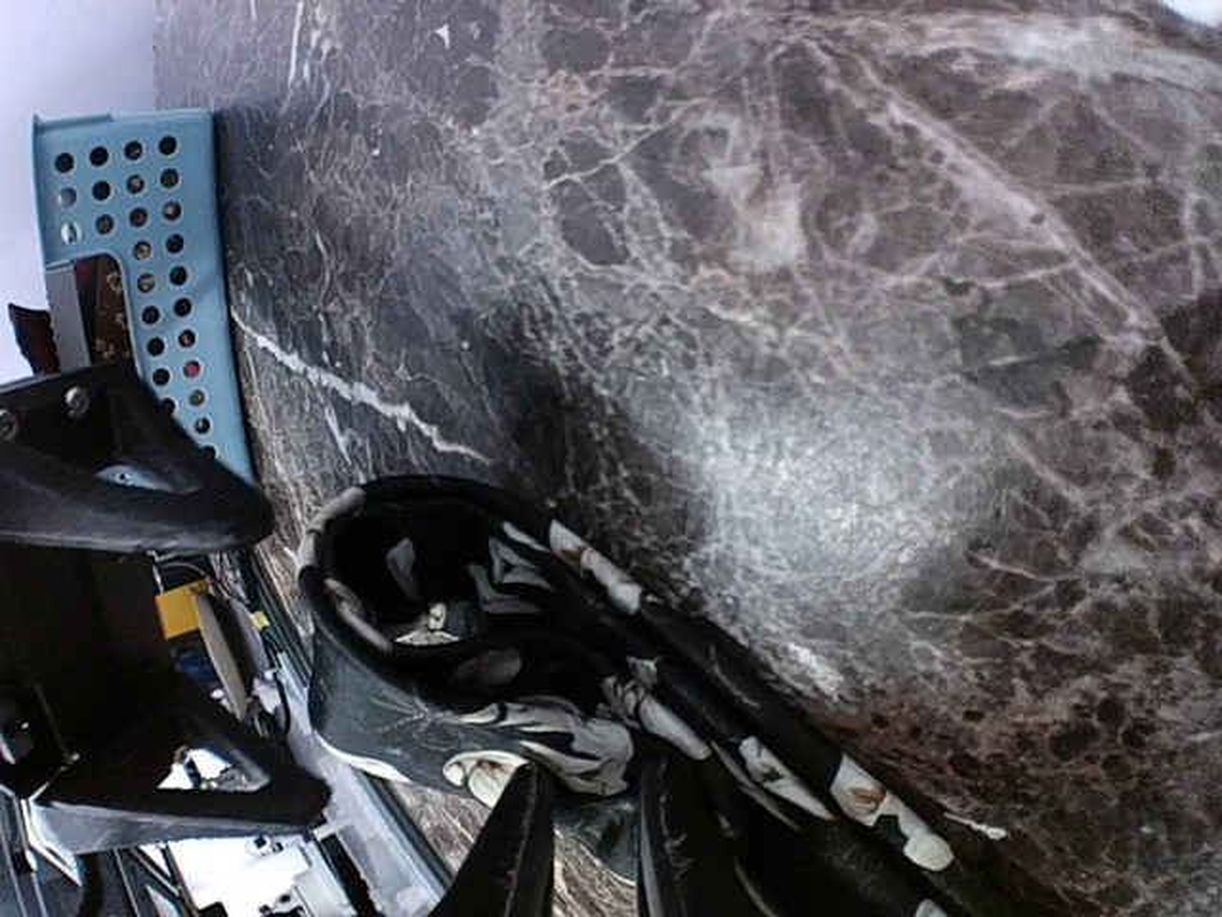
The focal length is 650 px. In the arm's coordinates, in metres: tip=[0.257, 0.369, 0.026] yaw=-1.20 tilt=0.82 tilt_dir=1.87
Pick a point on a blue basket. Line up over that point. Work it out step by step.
Blue basket: at (125, 182)
Where the gripper would land: (664, 742)
Error right in the picture ≈ -0.258 m
Error up in the picture ≈ 0.113 m
Picture right, in the arm's axes = (cos(yaw), sin(yaw)) = (cos(-1.20), sin(-1.20)) = (0.362, -0.932)
Picture up, in the arm's axes = (-sin(yaw), cos(yaw)) = (0.932, 0.362)
Move = error right × picture right + error up × picture up = -0.258 × (0.362, -0.932) + 0.113 × (0.932, 0.362) = (0.012, 0.281) m
New position = tip + move = (0.257, 0.369) + (0.012, 0.281) = (0.269, 0.650) m
Length of the move = √(0.012² + 0.281²) = 0.281 m
Lined up already (within 0.02 m)? 0.281 ≥ 0.02, so no
